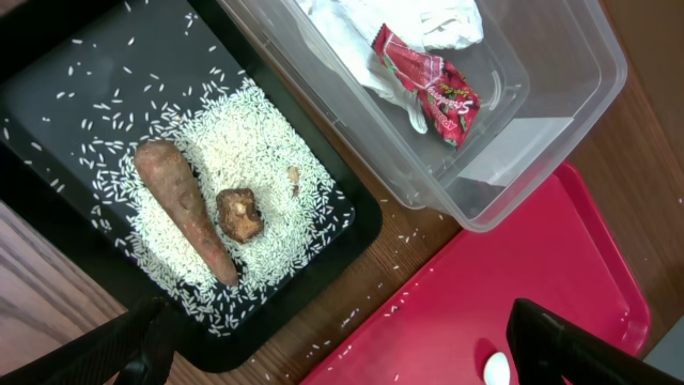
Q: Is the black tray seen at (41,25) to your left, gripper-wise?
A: yes
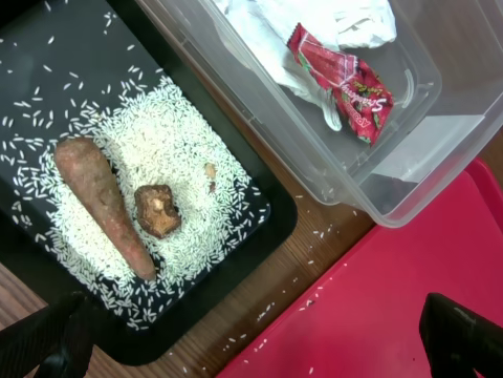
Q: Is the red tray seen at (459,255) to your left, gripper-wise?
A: no
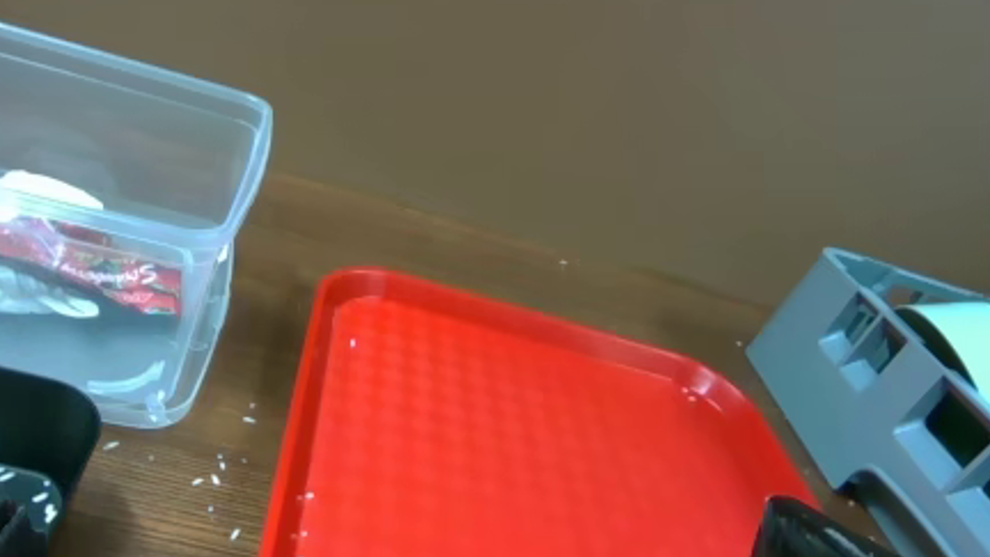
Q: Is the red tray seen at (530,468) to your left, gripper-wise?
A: no
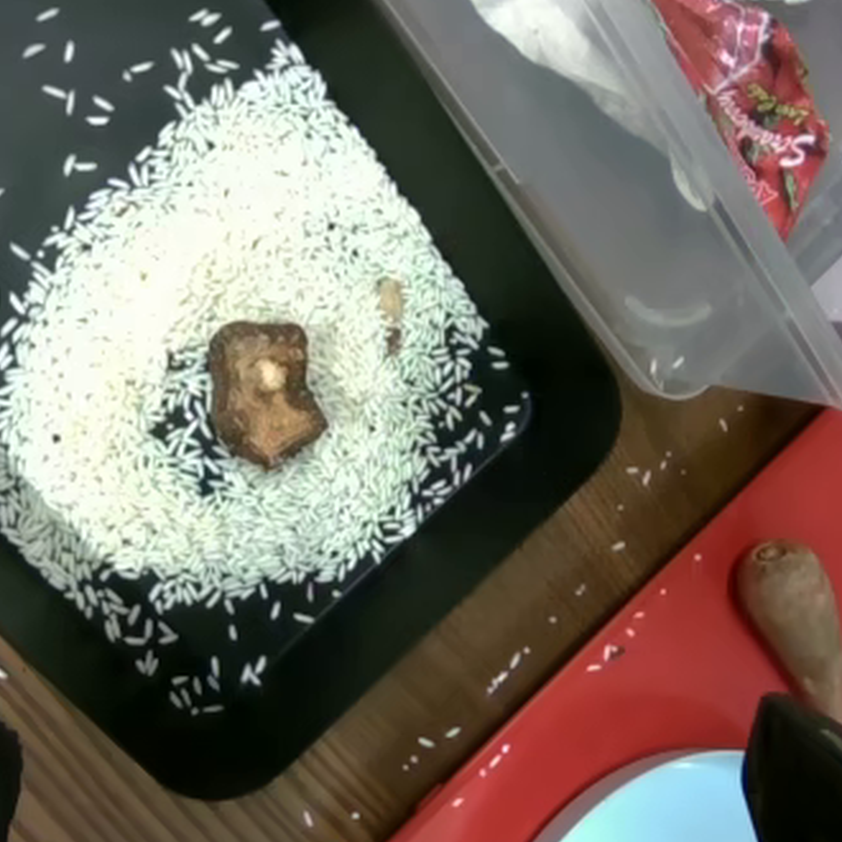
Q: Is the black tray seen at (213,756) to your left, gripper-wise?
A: yes
